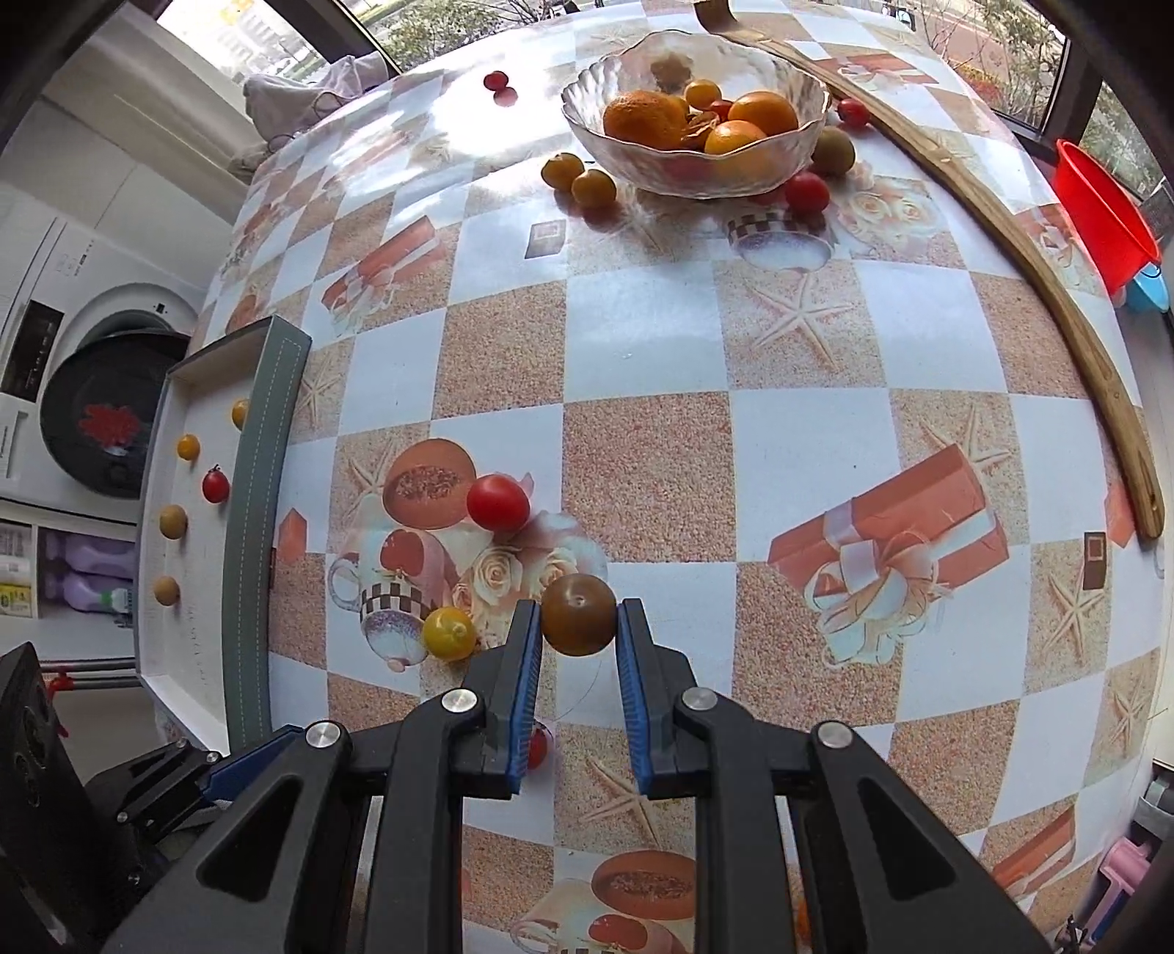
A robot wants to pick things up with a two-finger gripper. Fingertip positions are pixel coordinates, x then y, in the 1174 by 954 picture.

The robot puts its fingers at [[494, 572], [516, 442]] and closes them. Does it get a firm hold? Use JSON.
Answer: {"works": true}

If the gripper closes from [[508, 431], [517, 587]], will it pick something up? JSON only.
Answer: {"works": true}

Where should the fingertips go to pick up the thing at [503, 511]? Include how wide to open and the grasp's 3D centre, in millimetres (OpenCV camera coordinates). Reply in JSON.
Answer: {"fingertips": [[490, 558], [522, 455]], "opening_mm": 43, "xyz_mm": [-28, 2, 178]}

